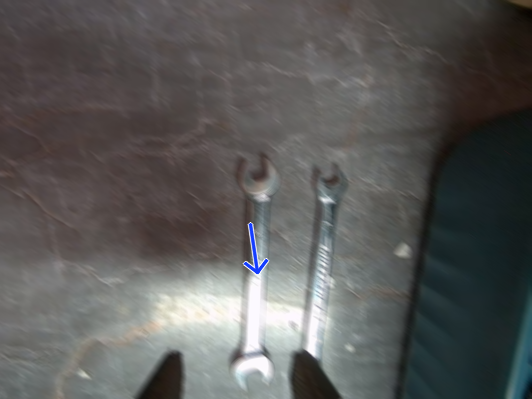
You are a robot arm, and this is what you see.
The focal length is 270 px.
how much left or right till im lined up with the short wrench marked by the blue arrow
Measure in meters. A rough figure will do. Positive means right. +0.01
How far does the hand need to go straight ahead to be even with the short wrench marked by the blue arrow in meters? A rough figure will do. 0.05
